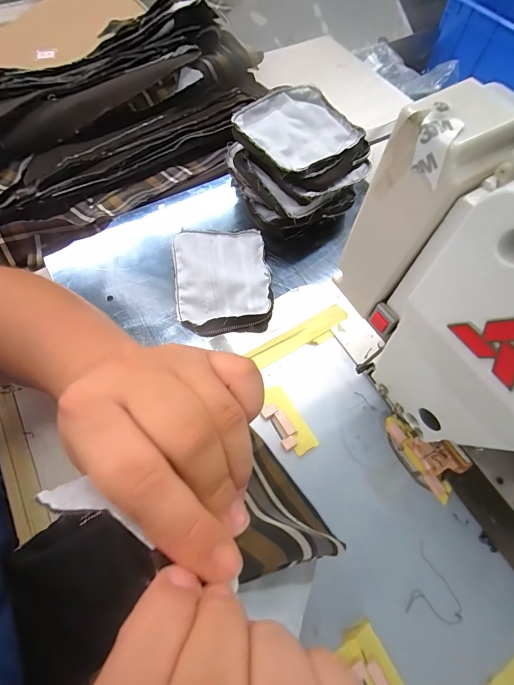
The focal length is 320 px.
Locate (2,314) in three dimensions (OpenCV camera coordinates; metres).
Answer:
(-0.202, -0.022, 0.256)

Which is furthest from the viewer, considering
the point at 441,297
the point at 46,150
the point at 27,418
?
the point at 46,150

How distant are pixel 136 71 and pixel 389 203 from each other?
0.499 meters

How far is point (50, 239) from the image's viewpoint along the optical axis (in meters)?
0.426

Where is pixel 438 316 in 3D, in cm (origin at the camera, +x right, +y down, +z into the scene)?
(9.2, -1.3, 16.5)

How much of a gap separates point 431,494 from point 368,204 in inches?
10.72

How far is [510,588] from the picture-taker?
0.275m

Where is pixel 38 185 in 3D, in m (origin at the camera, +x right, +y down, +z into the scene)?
(-0.308, -0.222, 0.457)

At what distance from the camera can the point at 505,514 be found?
0.959 feet

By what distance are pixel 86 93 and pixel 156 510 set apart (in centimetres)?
56.6

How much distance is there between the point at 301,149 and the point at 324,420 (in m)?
0.311

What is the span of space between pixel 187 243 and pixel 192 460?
0.330 m

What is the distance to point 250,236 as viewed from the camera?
0.413 metres

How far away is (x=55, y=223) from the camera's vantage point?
0.415 meters

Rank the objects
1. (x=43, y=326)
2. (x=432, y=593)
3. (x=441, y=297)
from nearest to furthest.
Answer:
(x=441, y=297), (x=43, y=326), (x=432, y=593)

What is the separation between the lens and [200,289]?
375mm

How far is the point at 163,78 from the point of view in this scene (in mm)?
467

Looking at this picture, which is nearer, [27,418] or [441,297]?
[441,297]

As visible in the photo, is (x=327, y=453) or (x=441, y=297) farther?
(x=327, y=453)

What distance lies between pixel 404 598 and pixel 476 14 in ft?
4.233

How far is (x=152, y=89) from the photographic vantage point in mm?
468

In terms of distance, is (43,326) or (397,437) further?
(397,437)

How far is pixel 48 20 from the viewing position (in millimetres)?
719
